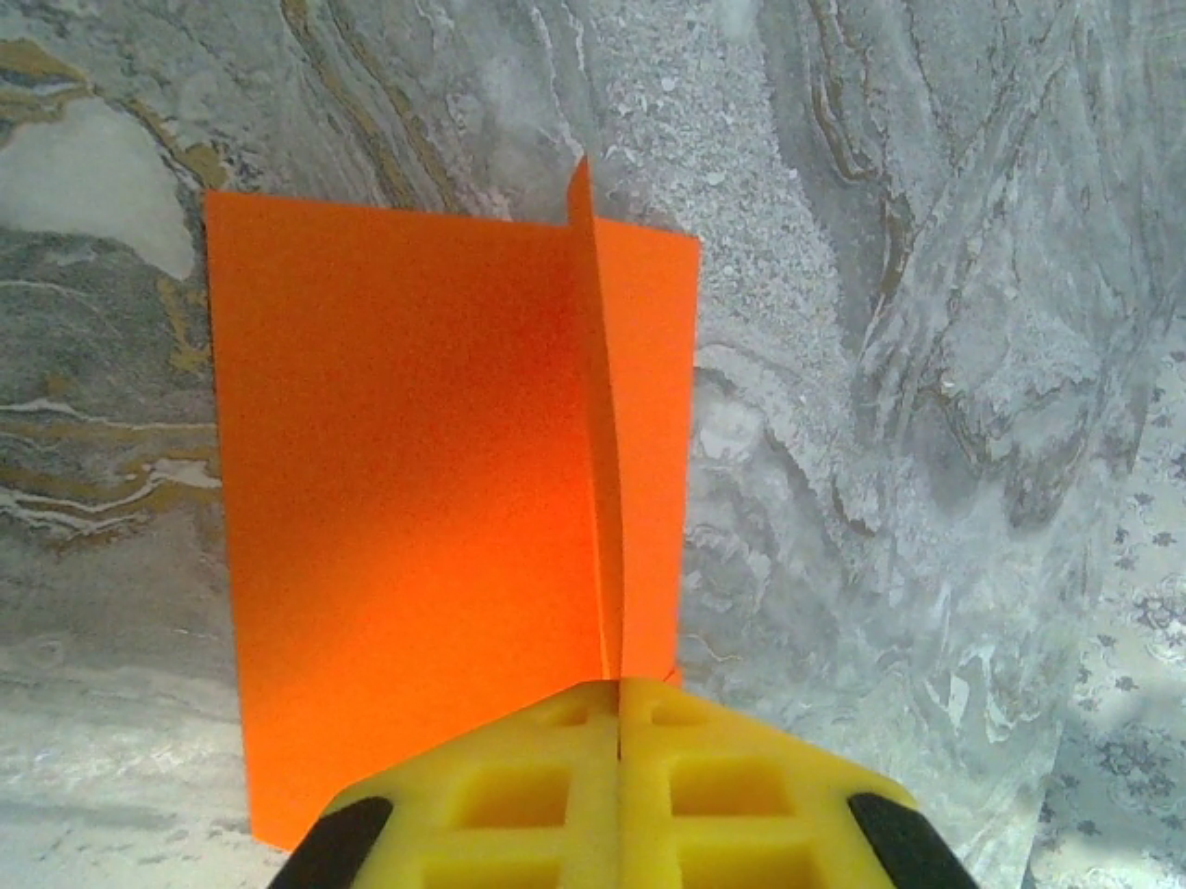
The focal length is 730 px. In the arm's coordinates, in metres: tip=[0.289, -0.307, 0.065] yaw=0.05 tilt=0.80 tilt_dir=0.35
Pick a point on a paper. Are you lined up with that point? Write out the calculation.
Paper: pixel (410, 462)
Where the gripper would land if it went straight down: (426, 607)
Offset right in the image: about -0.002 m
Offset up in the image: about 0.026 m
Image right, in the arm's axes = (cos(yaw), sin(yaw)) = (cos(0.05), sin(0.05)) = (0.999, 0.050)
Image up, in the arm's axes = (-sin(yaw), cos(yaw)) = (-0.050, 0.999)
Move = offset right * image right + offset up * image up = -0.002 * (0.999, 0.050) + 0.026 * (-0.050, 0.999) = (-0.003, 0.026) m
New position = tip + move = (0.289, -0.307) + (-0.003, 0.026) = (0.286, -0.281) m
Length of the move = sqrt((-0.003)^2 + 0.026^2) = 0.026 m
Lined up (within 0.02 m)? 0.026 >= 0.02, so no
